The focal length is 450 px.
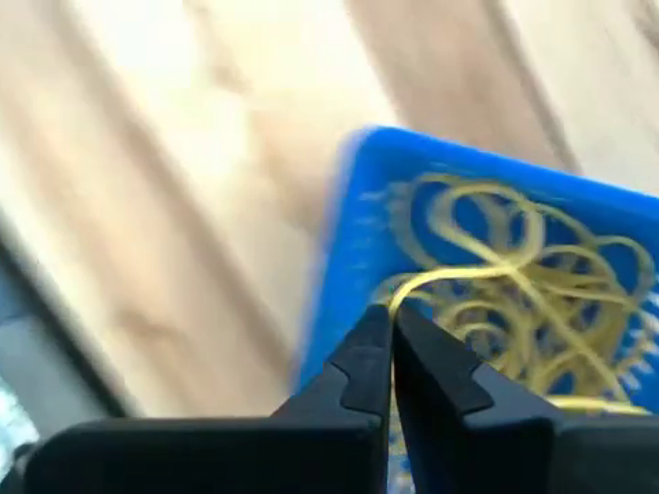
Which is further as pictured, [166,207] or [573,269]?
[166,207]

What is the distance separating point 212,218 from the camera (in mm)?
184

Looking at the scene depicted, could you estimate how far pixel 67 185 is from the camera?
0.197m

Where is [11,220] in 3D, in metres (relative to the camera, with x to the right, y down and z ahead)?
(-0.145, -0.012, 0.211)

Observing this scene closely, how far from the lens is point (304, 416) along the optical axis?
0.187 ft

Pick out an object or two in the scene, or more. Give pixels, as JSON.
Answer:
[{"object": "yellow band", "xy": [455, 281]}]

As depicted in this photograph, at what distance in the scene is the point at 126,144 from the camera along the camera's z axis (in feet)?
0.604

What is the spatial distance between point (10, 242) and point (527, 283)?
0.226m

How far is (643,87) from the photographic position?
132 millimetres

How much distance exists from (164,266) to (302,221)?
0.068 meters

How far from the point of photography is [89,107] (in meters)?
0.183

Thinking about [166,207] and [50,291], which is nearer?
[166,207]

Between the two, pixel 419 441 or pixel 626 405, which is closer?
pixel 419 441

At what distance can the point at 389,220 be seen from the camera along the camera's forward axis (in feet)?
0.506

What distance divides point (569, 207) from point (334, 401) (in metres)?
0.112

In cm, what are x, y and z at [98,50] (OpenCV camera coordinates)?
(-8.9, -7.6, 17.5)

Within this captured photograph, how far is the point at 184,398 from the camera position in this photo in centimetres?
21.7

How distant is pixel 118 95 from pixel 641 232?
19.4cm
